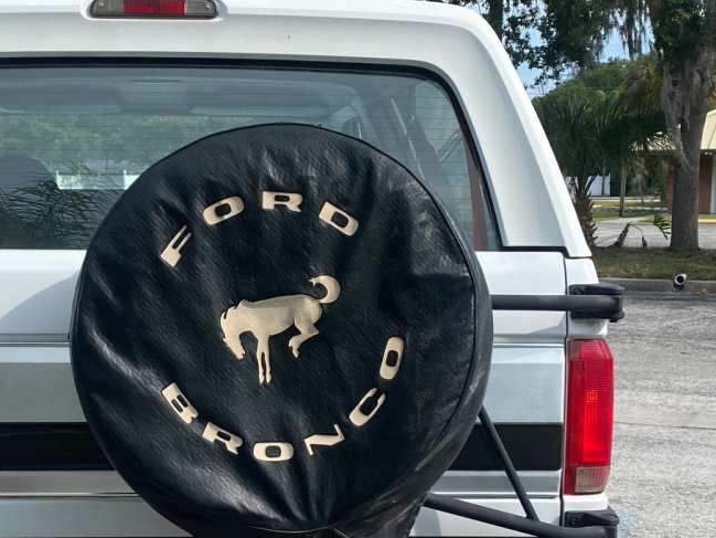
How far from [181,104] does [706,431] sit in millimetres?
6425

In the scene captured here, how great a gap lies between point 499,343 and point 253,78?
990 mm

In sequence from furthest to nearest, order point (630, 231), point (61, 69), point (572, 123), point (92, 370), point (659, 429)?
point (630, 231)
point (572, 123)
point (659, 429)
point (61, 69)
point (92, 370)

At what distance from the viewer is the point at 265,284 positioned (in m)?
2.69

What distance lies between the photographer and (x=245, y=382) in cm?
266

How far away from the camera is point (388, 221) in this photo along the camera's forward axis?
9.05ft

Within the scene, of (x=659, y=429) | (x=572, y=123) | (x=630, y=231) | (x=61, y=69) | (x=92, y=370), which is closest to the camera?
(x=92, y=370)

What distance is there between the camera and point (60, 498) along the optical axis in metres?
2.97

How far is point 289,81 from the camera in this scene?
354 centimetres

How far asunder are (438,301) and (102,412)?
0.72 metres

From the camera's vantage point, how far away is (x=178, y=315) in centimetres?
266

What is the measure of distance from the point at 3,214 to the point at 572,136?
21171 mm

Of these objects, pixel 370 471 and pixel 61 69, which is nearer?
pixel 370 471

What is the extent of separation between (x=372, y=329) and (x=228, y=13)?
1077 mm

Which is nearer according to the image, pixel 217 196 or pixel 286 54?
pixel 217 196

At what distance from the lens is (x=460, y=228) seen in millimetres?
3205

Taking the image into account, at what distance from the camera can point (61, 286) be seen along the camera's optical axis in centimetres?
296

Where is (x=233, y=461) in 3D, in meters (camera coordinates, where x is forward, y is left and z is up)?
(2.63, 0.25, -0.38)

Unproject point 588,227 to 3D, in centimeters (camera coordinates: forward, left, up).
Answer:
(2490, -411, 72)

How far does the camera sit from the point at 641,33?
2301 cm

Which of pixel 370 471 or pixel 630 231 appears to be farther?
pixel 630 231

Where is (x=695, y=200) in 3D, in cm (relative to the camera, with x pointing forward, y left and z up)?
(2535, -606, 120)

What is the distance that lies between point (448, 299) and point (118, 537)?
0.96 meters
